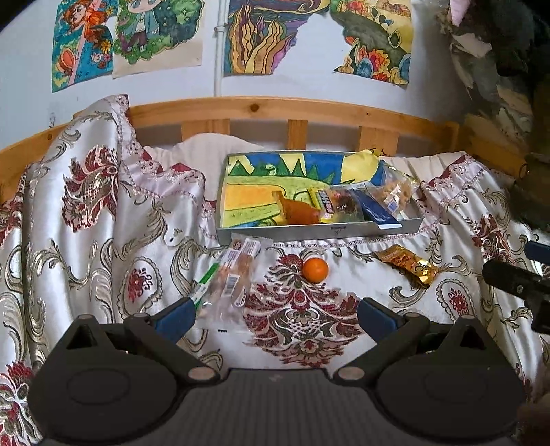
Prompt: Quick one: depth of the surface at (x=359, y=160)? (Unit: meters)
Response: 0.565

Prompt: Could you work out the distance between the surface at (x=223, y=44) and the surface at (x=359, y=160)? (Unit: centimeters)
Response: 45.5

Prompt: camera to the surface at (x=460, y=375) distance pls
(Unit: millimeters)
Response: 47

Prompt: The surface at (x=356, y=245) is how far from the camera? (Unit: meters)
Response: 0.396

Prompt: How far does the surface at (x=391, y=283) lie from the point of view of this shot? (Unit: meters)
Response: 0.321

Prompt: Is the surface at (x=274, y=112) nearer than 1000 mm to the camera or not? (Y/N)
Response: Y

